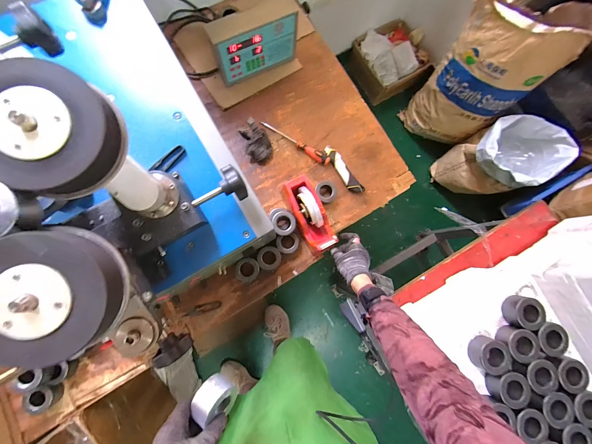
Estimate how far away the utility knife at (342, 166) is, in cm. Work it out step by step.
Edge pixels: (326, 146), (359, 192)
Physical size across the line of sight ≈ 16.5 cm
Size in pixels = sqrt((359 - 326)^2 + (192 - 146)^2) = 57 px
Focal length ≈ 250 px
Distance = focal length * physical size / size in pixels = 250 * 16.5 / 57 = 72.4 cm
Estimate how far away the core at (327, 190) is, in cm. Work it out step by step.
Edge pixels: (321, 181), (332, 201)
Physical size across the line of sight ≈ 6.4 cm
Size in pixels = sqrt((332 - 321)^2 + (201 - 181)^2) = 23 px
Distance = focal length * physical size / size in pixels = 250 * 6.4 / 23 = 69.6 cm
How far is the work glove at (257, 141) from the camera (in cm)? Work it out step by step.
Edge pixels: (247, 119), (266, 162)
Physical size across the line of sight ≈ 12.9 cm
Size in pixels = sqrt((266 - 247)^2 + (162 - 119)^2) = 47 px
Distance = focal length * physical size / size in pixels = 250 * 12.9 / 47 = 68.6 cm
